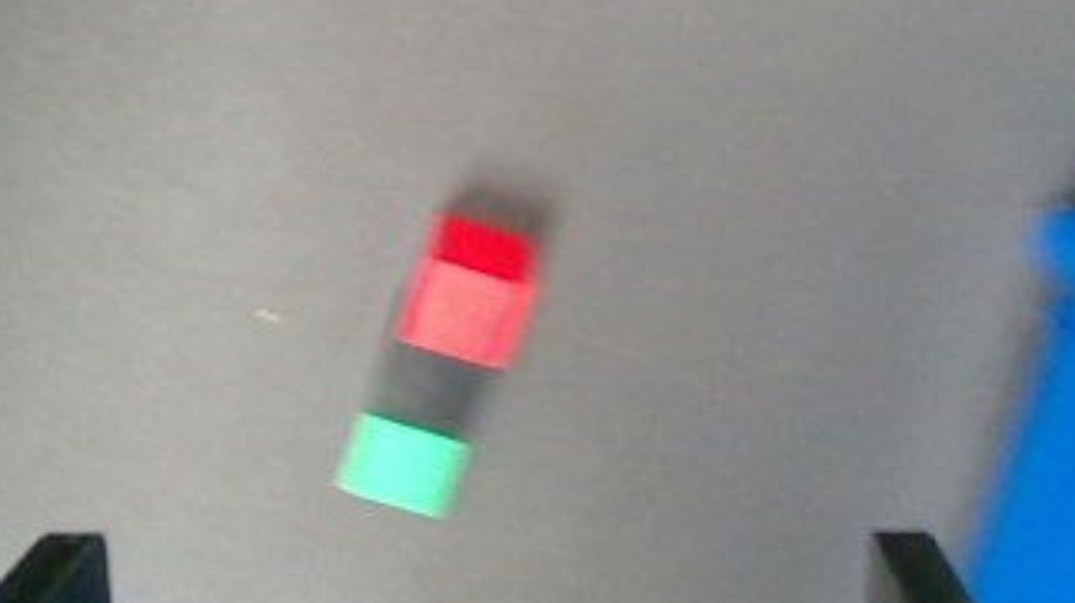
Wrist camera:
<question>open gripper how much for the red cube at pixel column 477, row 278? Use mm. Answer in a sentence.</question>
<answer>To grasp the red cube at pixel column 477, row 278, the gripper must open about 43 mm.</answer>
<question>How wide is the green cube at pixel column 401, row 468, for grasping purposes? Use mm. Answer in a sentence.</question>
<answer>The physical width of the green cube at pixel column 401, row 468 comes out to 44 mm.</answer>
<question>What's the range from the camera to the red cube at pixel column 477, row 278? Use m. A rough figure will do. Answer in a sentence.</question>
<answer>Seen from the camera, the red cube at pixel column 477, row 278 lies at a depth of 0.46 m.</answer>
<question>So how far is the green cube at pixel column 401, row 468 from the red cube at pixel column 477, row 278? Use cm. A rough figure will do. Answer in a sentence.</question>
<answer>The direct distance between the green cube at pixel column 401, row 468 and the red cube at pixel column 477, row 278 works out to 9 cm.</answer>
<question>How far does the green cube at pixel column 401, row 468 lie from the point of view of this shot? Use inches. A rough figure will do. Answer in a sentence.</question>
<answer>The camera sees the green cube at pixel column 401, row 468 at a depth of 20 in.</answer>
